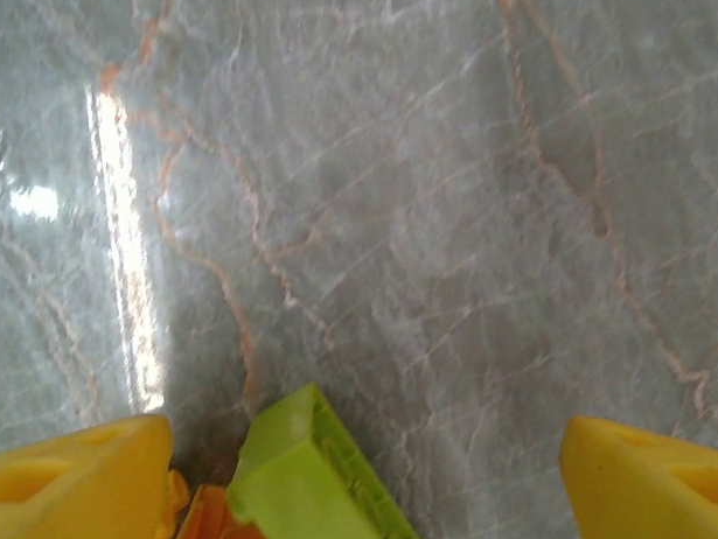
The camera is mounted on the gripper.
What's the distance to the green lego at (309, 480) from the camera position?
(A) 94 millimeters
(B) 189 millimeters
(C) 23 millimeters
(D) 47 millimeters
A
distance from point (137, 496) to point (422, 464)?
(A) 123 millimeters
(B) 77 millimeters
B
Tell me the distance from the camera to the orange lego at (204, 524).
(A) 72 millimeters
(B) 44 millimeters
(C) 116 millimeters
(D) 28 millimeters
C
